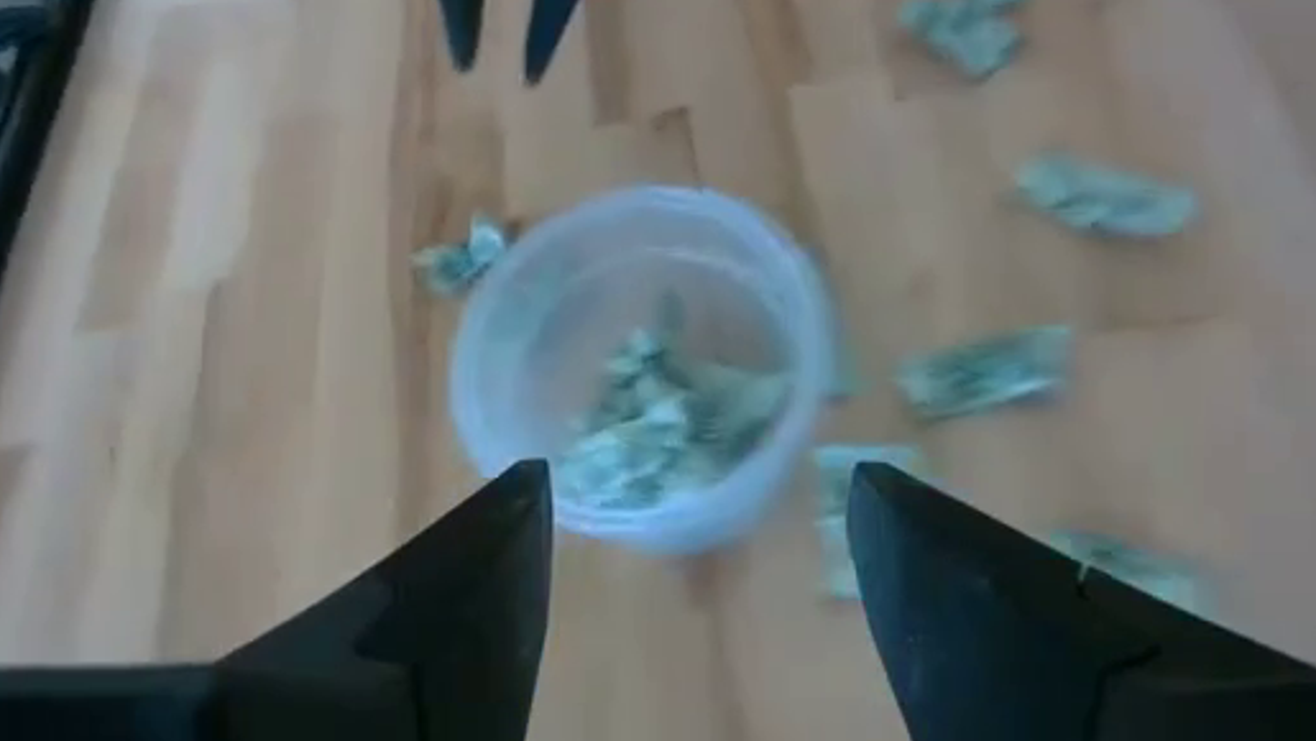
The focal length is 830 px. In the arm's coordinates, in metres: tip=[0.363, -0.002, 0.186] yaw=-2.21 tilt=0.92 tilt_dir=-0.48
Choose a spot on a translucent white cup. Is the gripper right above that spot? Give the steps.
Translucent white cup: at (652, 241)
Where the gripper would land: (781, 709)
Offset right in the image: about -0.023 m
Offset up in the image: about 0.127 m
Image right, in the arm's axes = (cos(yaw), sin(yaw)) = (cos(-2.21), sin(-2.21)) = (-0.597, -0.803)
Image up, in the arm's axes = (-sin(yaw), cos(yaw)) = (0.803, -0.597)
Move = offset right * image right + offset up * image up = -0.023 * (-0.597, -0.803) + 0.127 * (0.803, -0.597) = (0.116, -0.057) m
Goal = tip + move = (0.363, -0.002) + (0.116, -0.057) = (0.479, -0.059) m
Distance to move = sqrt(0.116^2 + (-0.057)^2) = 0.129 m
Lined up (within 0.02 m)? 0.129 >= 0.02, so no
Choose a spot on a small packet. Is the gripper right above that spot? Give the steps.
Small packet: at (969, 379)
Where the gripper would land: (781, 709)
Offset right in the image: about 0.076 m
Offset up in the image: about 0.101 m
Image right, in the arm's axes = (cos(yaw), sin(yaw)) = (cos(-2.21), sin(-2.21)) = (-0.597, -0.803)
Image up, in the arm's axes = (-sin(yaw), cos(yaw)) = (0.803, -0.597)
Move = offset right * image right + offset up * image up = 0.076 * (-0.597, -0.803) + 0.101 * (0.803, -0.597) = (0.036, -0.121) m
Goal = tip + move = (0.363, -0.002) + (0.036, -0.121) = (0.399, -0.123) m
Distance to move = sqrt(0.036^2 + (-0.121)^2) = 0.126 m
Lined up (within 0.02 m)? 0.126 >= 0.02, so no
